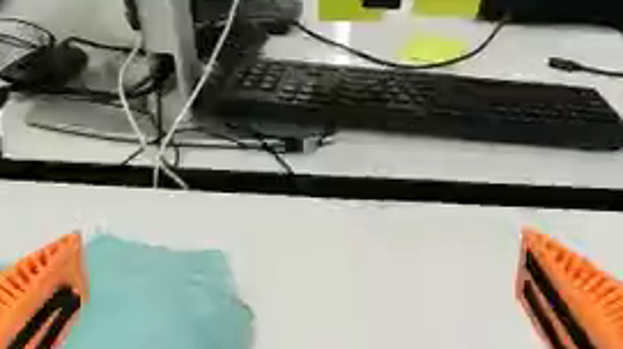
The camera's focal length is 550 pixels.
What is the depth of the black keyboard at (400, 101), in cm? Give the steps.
Physical size ≈ 41.4 cm
Edges: (218, 87), (621, 120)
Size in the image = √((621 - 218)² + (120 - 87)²) = 404 px
Depth = focal length × physical size / size in the image = 550 × 41.4 / 404 = 56.4 cm
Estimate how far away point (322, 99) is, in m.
0.571
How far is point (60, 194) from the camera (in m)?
0.496
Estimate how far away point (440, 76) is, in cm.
63.1
